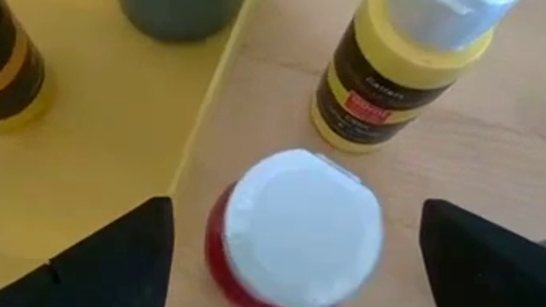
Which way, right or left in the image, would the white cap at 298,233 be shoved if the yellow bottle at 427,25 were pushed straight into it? left
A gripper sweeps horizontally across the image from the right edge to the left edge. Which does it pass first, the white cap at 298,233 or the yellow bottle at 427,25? the yellow bottle
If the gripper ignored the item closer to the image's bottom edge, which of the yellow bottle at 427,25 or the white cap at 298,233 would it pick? the yellow bottle
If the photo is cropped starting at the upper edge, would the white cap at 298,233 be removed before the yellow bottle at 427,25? no
